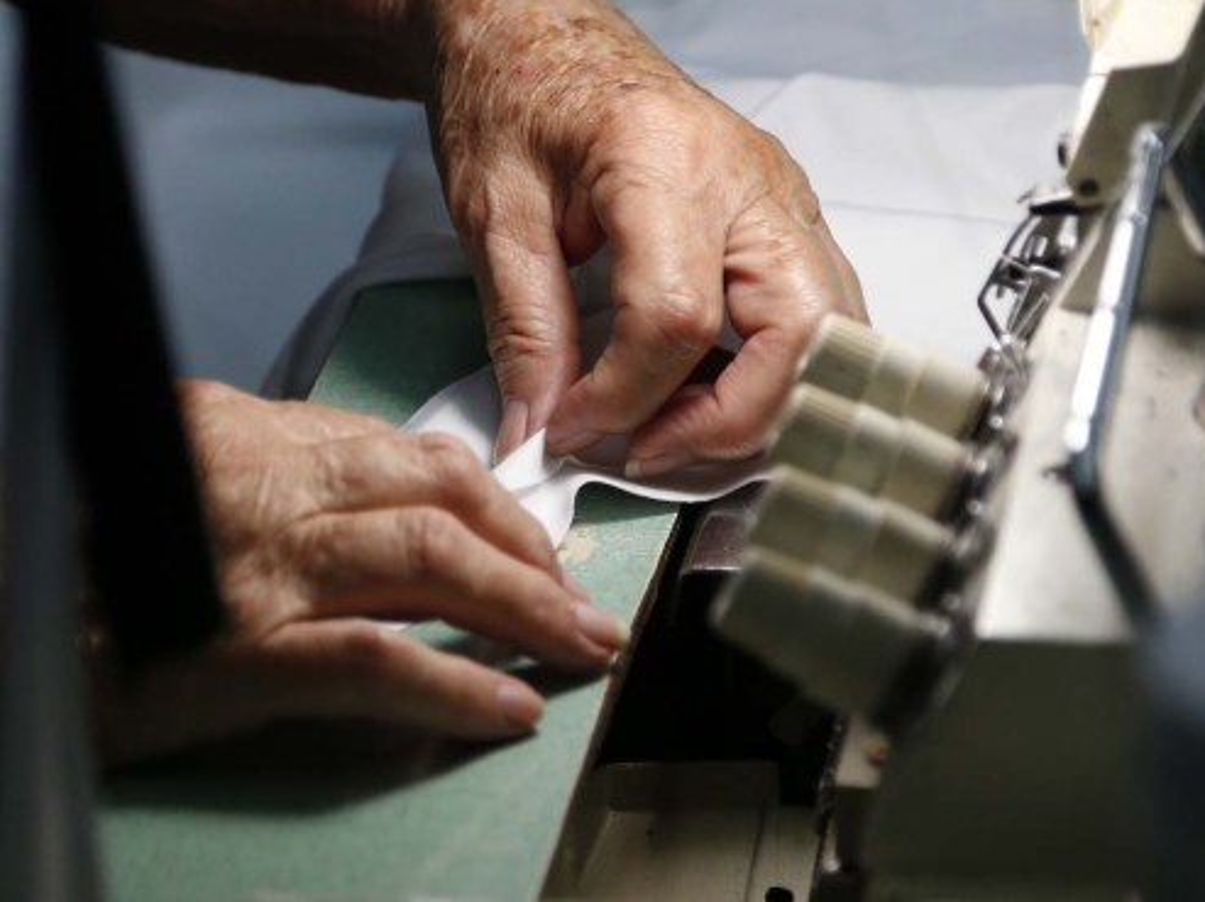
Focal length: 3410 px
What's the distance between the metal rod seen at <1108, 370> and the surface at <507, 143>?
320 mm
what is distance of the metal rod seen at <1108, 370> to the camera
752 mm
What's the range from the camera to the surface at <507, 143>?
1023 mm
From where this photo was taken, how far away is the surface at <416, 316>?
1040 mm
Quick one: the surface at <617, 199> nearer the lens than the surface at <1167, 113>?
no
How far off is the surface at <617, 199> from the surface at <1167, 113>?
231 mm
